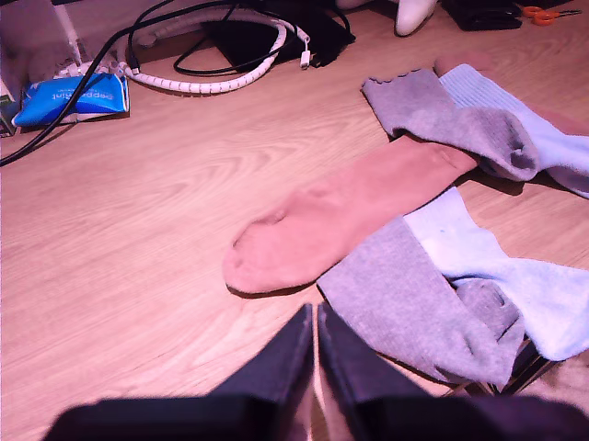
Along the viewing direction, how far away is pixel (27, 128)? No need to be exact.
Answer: 47 cm.
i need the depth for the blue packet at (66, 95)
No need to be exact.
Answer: 47 cm.
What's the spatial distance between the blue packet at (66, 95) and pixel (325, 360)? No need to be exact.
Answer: 48 cm.
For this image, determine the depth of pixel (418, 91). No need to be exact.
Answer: 48 cm.
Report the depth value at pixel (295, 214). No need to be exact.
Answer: 38 cm.
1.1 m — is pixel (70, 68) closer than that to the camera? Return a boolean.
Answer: True
